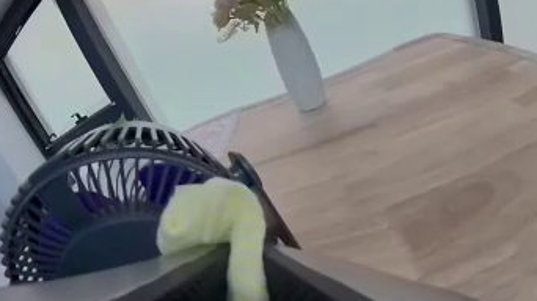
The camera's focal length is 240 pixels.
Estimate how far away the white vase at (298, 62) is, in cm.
44.9
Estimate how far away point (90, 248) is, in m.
0.093
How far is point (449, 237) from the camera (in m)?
0.143
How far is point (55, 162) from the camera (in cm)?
8.7
